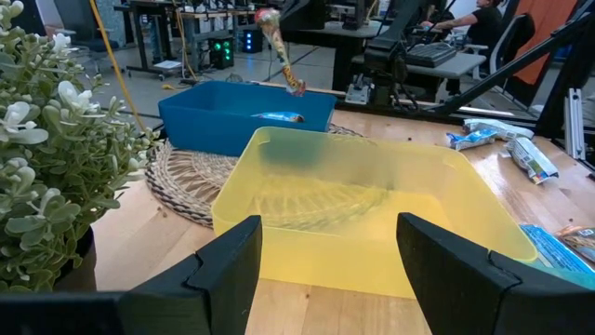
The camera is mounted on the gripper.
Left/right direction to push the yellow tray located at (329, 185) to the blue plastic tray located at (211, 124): left.
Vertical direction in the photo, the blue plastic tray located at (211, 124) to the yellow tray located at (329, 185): down.
